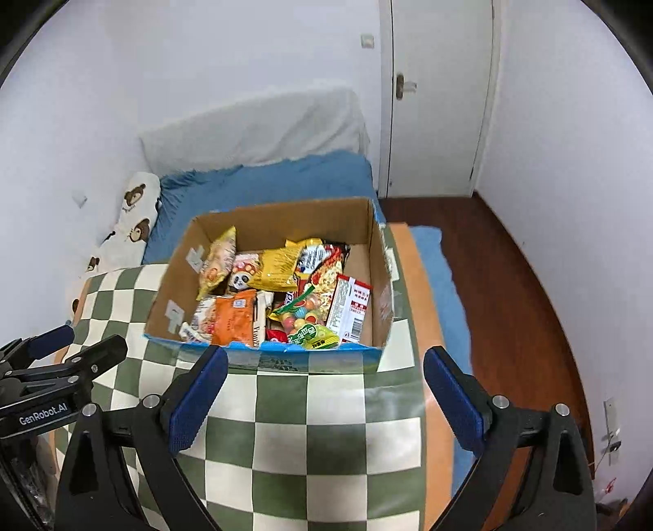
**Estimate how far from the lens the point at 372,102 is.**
I'd say 126.0 centimetres.

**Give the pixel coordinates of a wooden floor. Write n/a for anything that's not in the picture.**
509,286

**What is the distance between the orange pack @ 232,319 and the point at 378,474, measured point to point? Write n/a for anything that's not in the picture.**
Close to 28.5 centimetres.

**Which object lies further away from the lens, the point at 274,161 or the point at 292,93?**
The point at 274,161 is further away.

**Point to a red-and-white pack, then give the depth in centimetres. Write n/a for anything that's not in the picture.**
350,312, 35.0 centimetres

